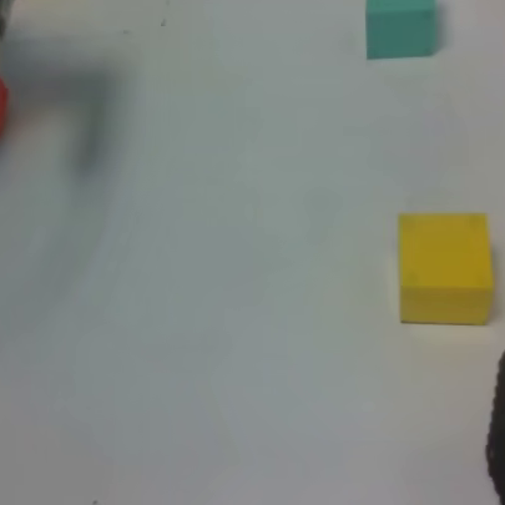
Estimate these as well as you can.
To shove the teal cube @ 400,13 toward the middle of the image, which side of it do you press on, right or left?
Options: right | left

right

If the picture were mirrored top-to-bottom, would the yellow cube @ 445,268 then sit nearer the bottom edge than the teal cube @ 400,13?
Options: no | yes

no

